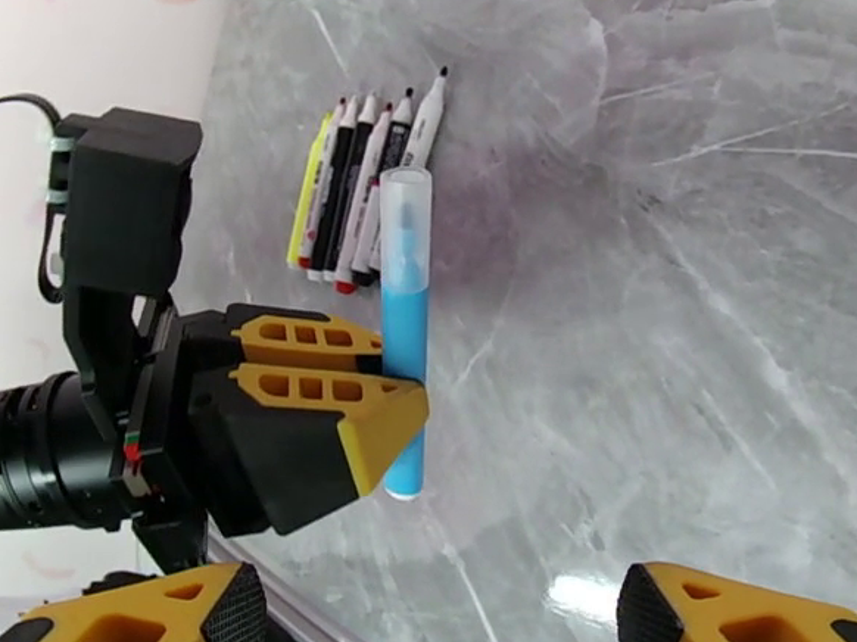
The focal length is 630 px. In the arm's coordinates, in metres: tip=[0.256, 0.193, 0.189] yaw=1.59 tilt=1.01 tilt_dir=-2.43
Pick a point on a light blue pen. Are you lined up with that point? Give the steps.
Light blue pen: pixel (407, 189)
Where the gripper would land if lowered straight down: (767, 481)
Gap right in the picture ≈ -0.059 m
Gap up in the picture ≈ 0.098 m
Picture right, in the arm's axes = (cos(yaw), sin(yaw)) = (cos(1.59), sin(1.59)) = (-0.019, 1.000)
Picture up, in the arm's axes = (-sin(yaw), cos(yaw)) = (-1.000, -0.019)
Move = gap right · picture right + gap up · picture up = -0.059 · (-0.019, 1.000) + 0.098 · (-1.000, -0.019) = (-0.097, -0.061) m
New position = tip + move = (0.256, 0.193) + (-0.097, -0.061) = (0.159, 0.132) m
Distance to move = √((-0.097)² + (-0.061)²) = 0.115 m
Lined up (within 0.02 m)? 0.115 ≥ 0.02, so no
